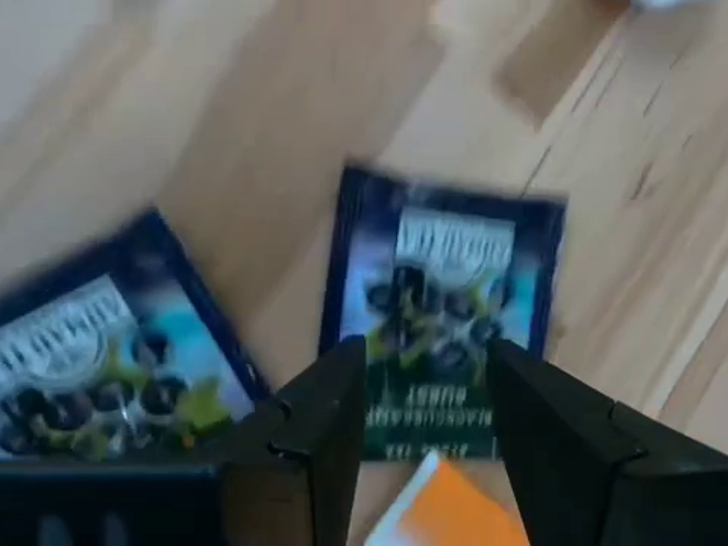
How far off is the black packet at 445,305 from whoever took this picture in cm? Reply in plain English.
The range from the camera to the black packet at 445,305 is 12.8 centimeters.
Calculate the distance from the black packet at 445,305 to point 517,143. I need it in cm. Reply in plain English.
The estimated distance from point 517,143 to the black packet at 445,305 is 4.9 centimeters.
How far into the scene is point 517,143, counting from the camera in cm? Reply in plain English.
The range from the camera to point 517,143 is 13.3 centimeters.
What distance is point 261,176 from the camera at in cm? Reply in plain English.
The range from the camera to point 261,176 is 12.0 centimeters.
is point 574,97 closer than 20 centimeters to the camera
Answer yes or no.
yes
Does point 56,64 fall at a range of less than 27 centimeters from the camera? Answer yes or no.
yes
